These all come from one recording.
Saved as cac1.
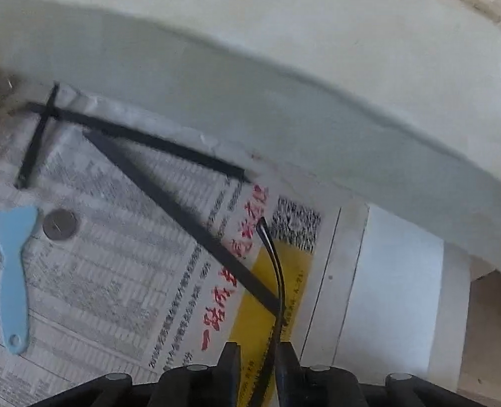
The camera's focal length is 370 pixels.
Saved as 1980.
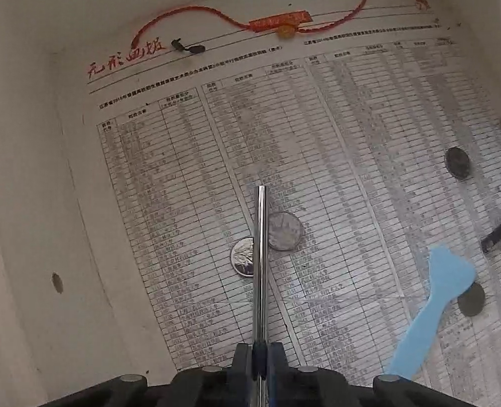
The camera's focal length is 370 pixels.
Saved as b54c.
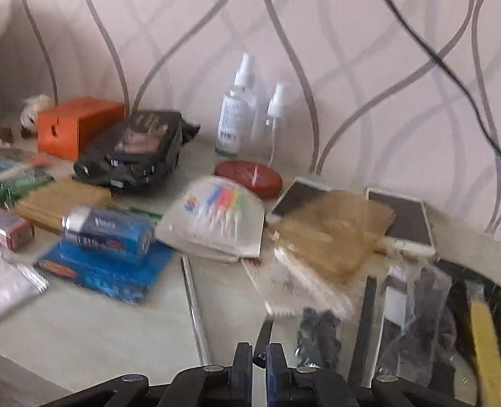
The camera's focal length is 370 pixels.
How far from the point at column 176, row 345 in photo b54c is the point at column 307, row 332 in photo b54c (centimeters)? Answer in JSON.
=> {"value_cm": 7.4}
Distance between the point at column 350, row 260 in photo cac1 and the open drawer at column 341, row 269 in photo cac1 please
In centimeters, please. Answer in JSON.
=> {"value_cm": 0.9}
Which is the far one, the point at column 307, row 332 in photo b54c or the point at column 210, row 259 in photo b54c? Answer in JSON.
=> {"value": "point at column 210, row 259 in photo b54c"}
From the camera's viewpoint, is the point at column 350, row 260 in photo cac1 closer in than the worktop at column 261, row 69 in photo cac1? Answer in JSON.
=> {"value": false}
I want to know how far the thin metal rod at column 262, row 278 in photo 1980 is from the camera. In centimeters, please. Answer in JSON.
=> {"value_cm": 15.5}
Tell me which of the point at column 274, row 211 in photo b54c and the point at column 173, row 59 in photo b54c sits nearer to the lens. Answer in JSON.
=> {"value": "point at column 274, row 211 in photo b54c"}
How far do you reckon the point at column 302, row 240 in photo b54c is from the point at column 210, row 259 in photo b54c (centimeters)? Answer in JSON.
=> {"value_cm": 7.6}
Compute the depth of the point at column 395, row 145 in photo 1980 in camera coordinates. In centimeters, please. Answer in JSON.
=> {"value_cm": 17.2}
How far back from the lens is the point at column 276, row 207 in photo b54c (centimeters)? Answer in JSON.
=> {"value_cm": 34.3}
